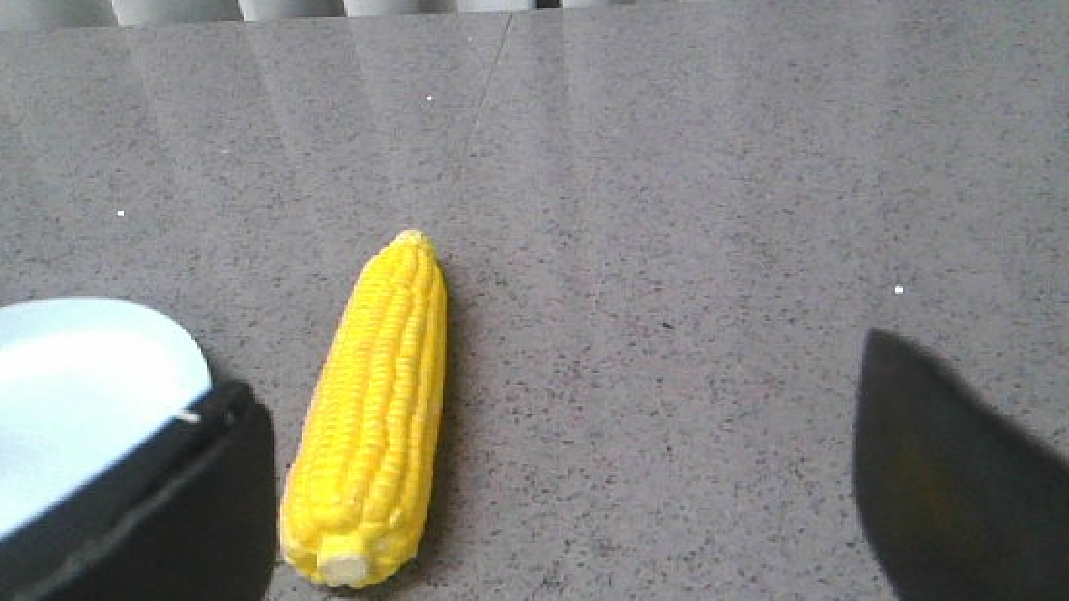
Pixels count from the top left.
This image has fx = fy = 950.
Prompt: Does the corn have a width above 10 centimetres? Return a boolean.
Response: False

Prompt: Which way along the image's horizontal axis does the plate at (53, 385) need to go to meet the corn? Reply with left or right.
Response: Right.

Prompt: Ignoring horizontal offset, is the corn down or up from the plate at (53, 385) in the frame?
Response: Down.

